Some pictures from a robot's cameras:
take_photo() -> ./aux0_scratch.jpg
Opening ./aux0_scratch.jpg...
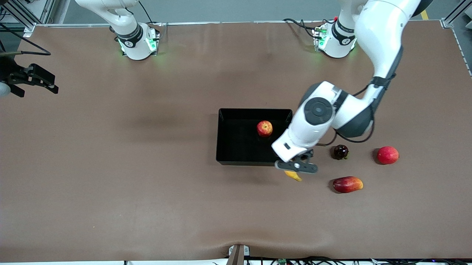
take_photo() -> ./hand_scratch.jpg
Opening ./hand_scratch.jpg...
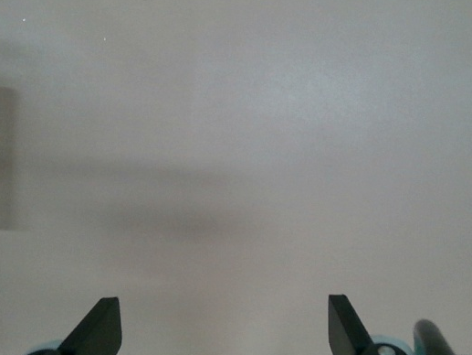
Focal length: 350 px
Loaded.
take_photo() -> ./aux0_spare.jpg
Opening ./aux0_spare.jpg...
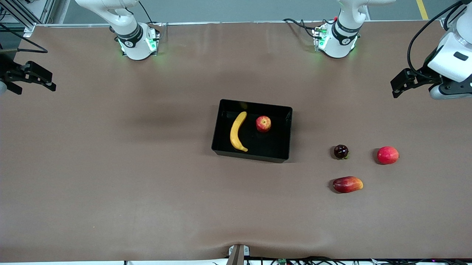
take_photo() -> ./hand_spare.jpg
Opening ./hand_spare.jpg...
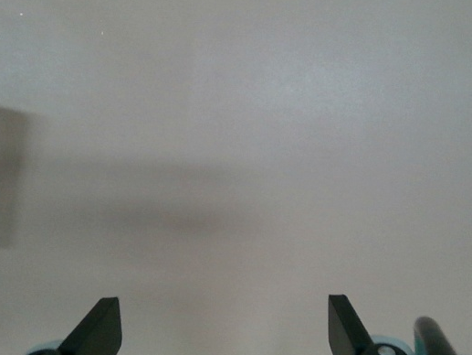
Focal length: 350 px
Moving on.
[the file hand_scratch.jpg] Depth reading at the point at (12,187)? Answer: 63.5 cm.
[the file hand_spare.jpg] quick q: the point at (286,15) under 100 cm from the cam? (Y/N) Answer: Y.
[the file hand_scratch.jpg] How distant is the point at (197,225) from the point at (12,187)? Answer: 33.6 cm.
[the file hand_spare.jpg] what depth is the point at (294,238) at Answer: 63.3 cm.
